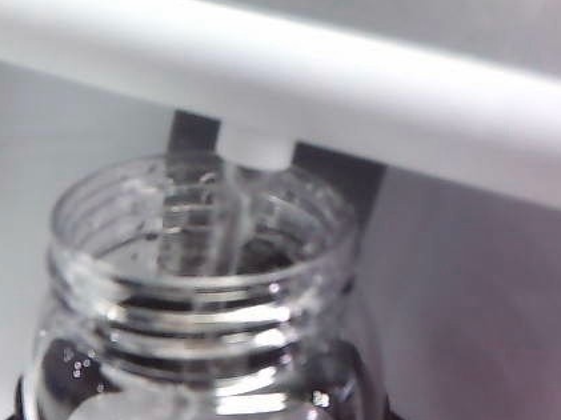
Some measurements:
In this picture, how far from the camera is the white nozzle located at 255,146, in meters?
0.083 m
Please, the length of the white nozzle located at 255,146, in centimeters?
1.1 cm
